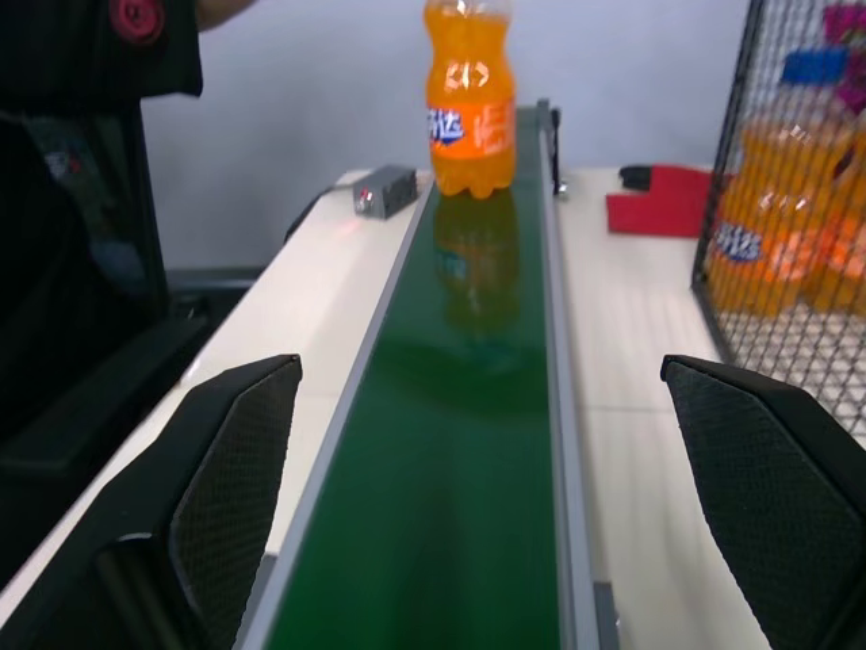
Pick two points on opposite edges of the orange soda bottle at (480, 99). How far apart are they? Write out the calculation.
Physical size ~ 6.3 cm
Opposite edges: (426, 101), (514, 98)
Size in the image = sqrt((514 - 426)**2 + (101 - 98)**2) = 88 px
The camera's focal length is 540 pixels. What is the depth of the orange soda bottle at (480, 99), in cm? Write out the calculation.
Depth = focal length * physical size / size in the image = 540 * 6.3 / 88 = 38.7 cm
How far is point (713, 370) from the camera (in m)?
0.087
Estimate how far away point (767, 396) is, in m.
0.074
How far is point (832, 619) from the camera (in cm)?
6.0
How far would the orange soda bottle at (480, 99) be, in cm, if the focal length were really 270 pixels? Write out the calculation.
Depth = focal length * physical size / size in the image = 270 * 6.3 / 88 = 19.3 cm
